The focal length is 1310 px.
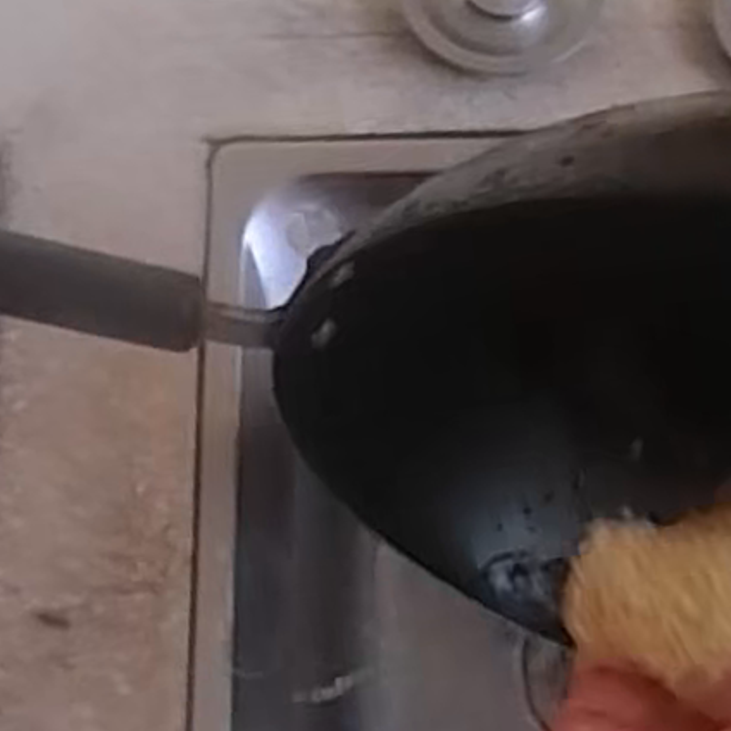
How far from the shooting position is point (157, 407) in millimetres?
511

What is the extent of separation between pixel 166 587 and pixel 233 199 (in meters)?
0.16

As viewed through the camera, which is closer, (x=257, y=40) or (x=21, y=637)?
(x=21, y=637)

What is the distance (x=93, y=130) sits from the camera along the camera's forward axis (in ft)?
1.80

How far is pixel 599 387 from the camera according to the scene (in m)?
0.46

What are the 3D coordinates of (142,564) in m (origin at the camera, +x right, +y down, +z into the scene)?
(-0.083, 0.074, 0.493)

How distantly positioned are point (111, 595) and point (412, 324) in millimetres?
154

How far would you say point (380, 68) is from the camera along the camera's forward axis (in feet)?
1.81

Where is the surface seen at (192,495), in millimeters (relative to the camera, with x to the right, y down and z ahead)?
(-65, 49, 498)

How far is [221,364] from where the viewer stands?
487 millimetres

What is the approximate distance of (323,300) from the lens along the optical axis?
1.355 feet

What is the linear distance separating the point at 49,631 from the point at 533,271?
0.724ft

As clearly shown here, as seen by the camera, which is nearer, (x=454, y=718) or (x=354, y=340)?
(x=354, y=340)

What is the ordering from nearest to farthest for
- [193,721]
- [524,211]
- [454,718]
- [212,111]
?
[524,211] < [193,721] < [212,111] < [454,718]

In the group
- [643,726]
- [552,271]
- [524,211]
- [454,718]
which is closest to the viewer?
[524,211]

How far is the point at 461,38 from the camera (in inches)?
21.11

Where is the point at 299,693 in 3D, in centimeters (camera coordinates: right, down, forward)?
(-2.6, 12.8, 51.2)

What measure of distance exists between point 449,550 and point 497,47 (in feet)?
0.68

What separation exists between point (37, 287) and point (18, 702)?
0.16 meters

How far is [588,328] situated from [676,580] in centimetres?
13.9

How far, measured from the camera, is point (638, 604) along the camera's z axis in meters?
0.33

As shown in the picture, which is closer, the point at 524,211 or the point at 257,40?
the point at 524,211

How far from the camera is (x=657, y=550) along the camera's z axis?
330 millimetres
